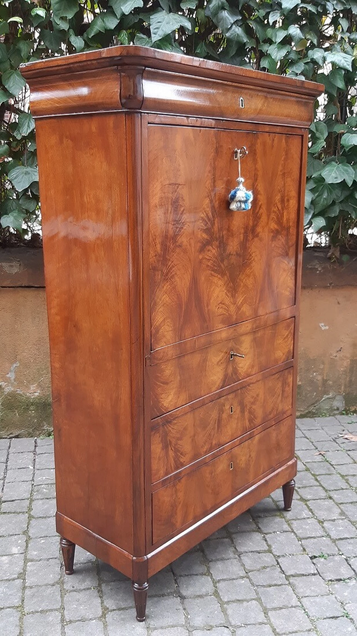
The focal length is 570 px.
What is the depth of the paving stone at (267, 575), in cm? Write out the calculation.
Endpoints: (252, 581), (283, 574)
Physical span ≈ 14.3 cm
Span in pixels = √((283 − 252)² + (581 − 574)²) = 32 px
Depth = focal length × physical span / span in pixels = 570 × 14.3 / 32 = 254.7 cm
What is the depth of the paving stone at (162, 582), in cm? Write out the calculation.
Endpoints: (168, 566), (168, 594)
Physical span ≈ 12.5 cm
Span in pixels = 594 − 566 = 28 px
Depth = focal length × physical span / span in pixels = 570 × 12.5 / 28 = 254.5 cm
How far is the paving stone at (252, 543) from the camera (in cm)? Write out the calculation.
Endpoints: (234, 543), (265, 541)
Physical span ≈ 15.4 cm
Span in pixels = √((265 − 234)² + (543 − 541)²) = 31 px
Depth = focal length × physical span / span in pixels = 570 × 15.4 / 31 = 283.2 cm
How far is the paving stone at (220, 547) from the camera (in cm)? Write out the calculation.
Endpoints: (202, 548), (234, 548)
Physical span ≈ 15.6 cm
Span in pixels = 234 − 202 = 32 px
Depth = focal length × physical span / span in pixels = 570 × 15.6 / 32 = 277.9 cm
